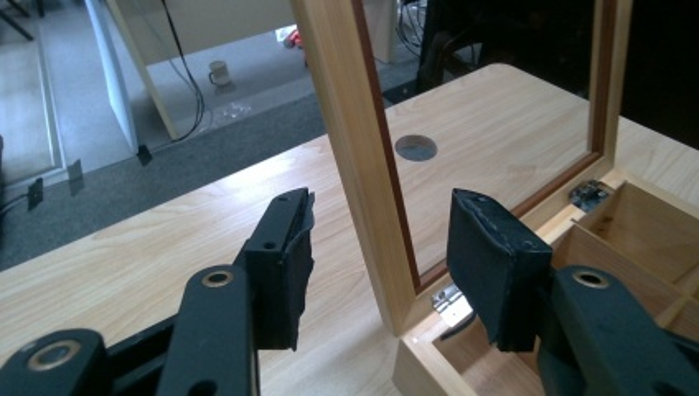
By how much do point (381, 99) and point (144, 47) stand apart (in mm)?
1434

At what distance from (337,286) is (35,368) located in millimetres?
257

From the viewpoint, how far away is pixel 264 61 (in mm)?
2022

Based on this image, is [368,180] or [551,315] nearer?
[551,315]

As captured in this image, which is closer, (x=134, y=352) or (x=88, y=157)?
(x=134, y=352)

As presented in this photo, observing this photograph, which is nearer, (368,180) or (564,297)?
(564,297)

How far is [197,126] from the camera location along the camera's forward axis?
1.599 m

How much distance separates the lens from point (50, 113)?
5.605ft

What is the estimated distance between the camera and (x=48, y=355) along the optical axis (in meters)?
0.050

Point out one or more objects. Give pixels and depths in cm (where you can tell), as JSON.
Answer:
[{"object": "table", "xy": [416, 147]}, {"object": "hinge", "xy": [589, 193], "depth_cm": 26.4}, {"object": "lid", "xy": [363, 149], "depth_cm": 14.8}]

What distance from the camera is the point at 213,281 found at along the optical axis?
0.225ft

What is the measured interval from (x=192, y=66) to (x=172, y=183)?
978 millimetres

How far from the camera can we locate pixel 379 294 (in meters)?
0.185

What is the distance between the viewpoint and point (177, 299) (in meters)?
0.294

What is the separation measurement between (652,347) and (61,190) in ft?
5.604

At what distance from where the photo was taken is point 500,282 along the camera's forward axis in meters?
0.076

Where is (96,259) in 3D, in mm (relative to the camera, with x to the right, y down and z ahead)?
(-231, 56, 324)

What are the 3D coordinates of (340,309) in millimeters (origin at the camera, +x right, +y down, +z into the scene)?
(-7, 88, 284)
